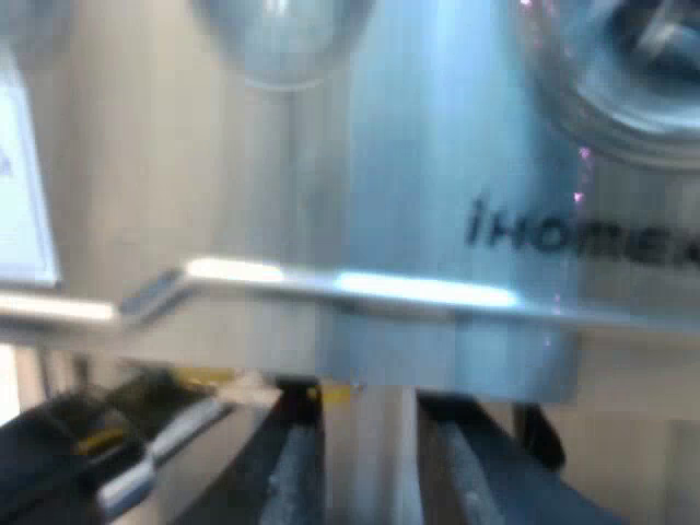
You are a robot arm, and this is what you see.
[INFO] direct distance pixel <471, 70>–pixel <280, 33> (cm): 2
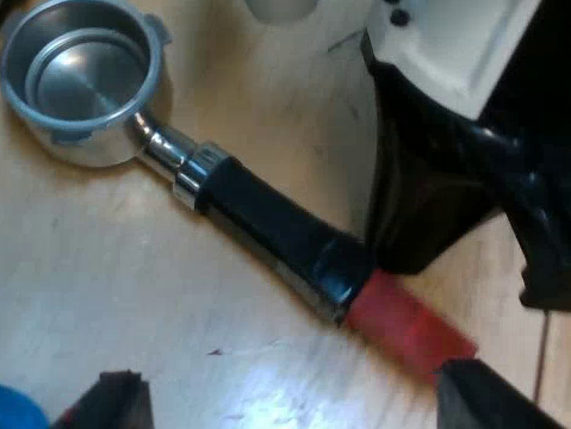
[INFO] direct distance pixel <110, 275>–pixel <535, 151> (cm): 16
